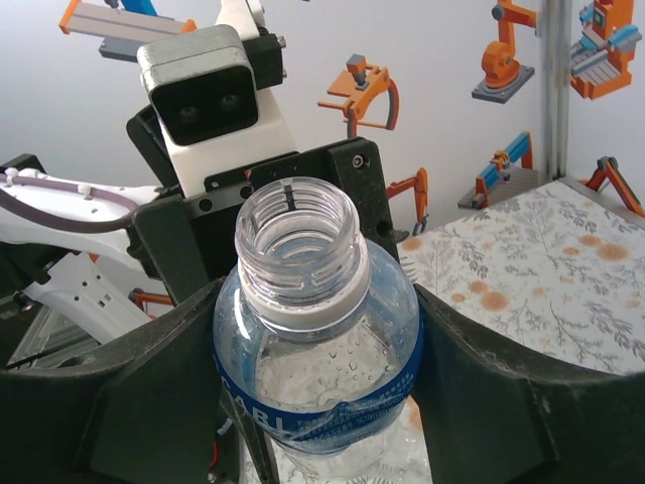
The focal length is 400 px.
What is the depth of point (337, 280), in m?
0.10
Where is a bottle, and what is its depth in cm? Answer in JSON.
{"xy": [318, 335], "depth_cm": 10.0}
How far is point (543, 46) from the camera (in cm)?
71.8
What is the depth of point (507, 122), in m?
0.80
